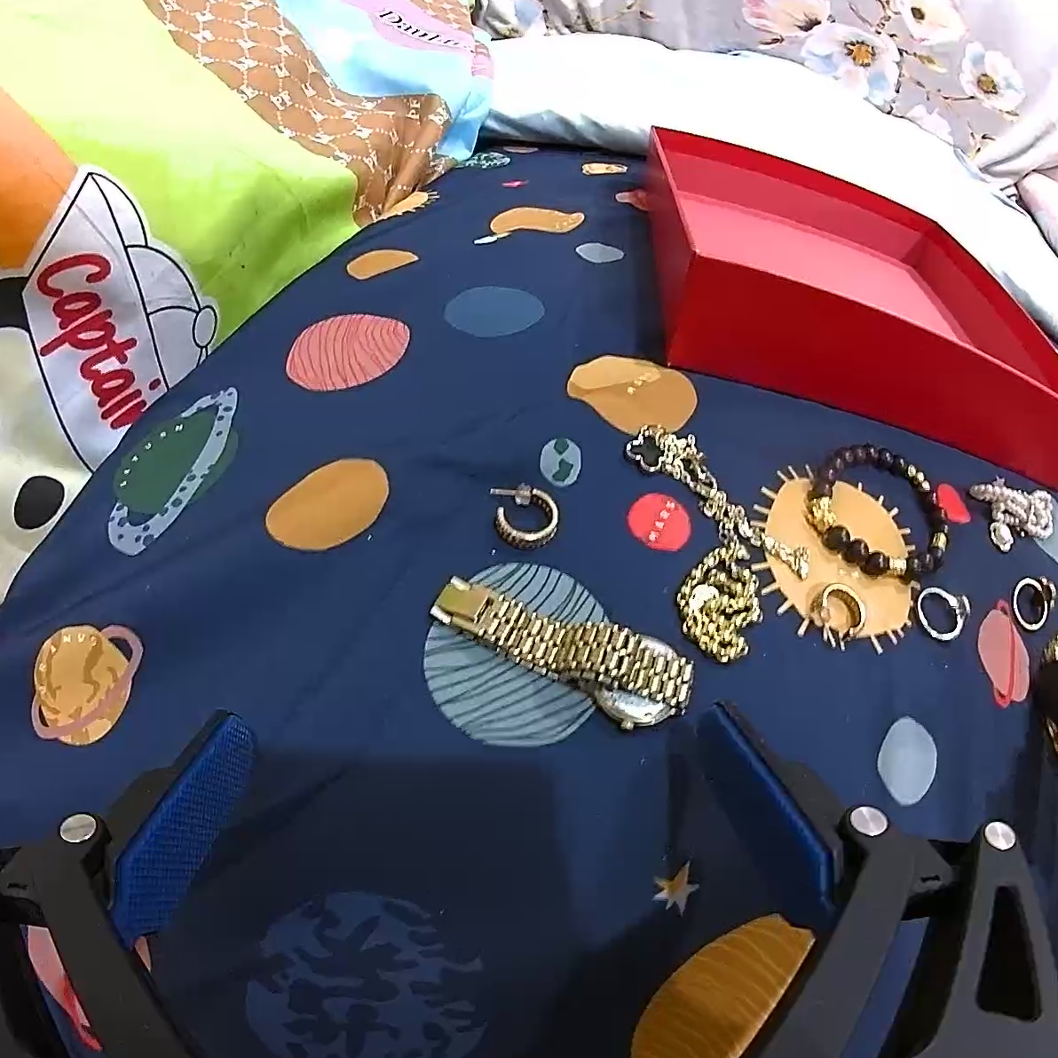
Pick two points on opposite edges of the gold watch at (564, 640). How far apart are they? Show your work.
Physical size ≈ 6.6 cm
Endpoints: (456, 577), (683, 709)
Size in the image = √((683 - 456)² + (709 - 577)²) = 263 px
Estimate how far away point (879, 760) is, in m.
0.11
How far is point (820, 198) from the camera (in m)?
0.27
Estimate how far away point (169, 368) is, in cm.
19.7
